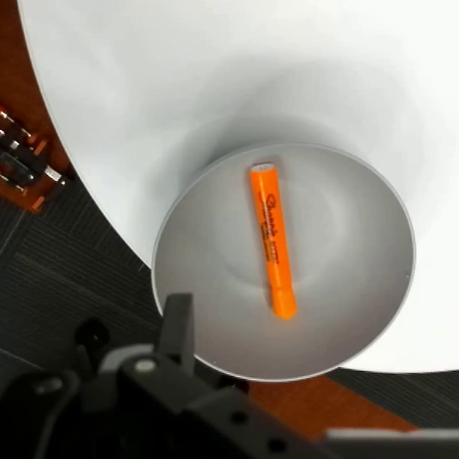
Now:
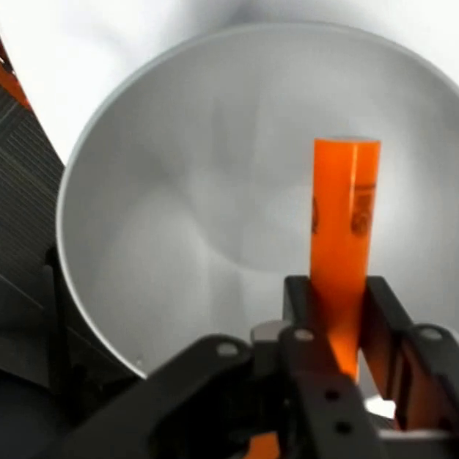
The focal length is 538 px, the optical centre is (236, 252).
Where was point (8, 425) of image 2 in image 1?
out of view
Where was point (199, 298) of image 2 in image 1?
[238, 311]
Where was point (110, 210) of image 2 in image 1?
[175, 264]
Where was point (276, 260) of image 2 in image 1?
hidden
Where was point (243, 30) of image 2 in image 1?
[235, 148]
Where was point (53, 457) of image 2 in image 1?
on the gripper
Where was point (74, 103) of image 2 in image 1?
[131, 205]
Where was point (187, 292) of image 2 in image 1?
[229, 309]
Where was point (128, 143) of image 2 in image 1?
[180, 222]
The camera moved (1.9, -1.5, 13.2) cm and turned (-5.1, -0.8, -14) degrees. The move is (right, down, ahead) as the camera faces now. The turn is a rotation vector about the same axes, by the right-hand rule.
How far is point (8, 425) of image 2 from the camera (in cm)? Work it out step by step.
Same point in image 1: out of view, so can't triangulate
Depth by eye ≈ 78.5 cm
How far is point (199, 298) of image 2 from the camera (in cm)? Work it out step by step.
Same point in image 1: (238, 311)
Lens distortion: small
Corrected for the turn = (238, 311) rotated by (5.1, 0.8, 14) degrees = (237, 263)
Parallax in x = 237 - 199 = 38 px
Pixels from centre = 237 - 236 = 1 px
Depth = (focal length * move right - pixels from centre * move ahead) / parallax = (538 * 1.9 - 1 * 13.2) / 38 = (1022.2 - 13.2) / 38 = 1009 / 38 = 26.6 cm
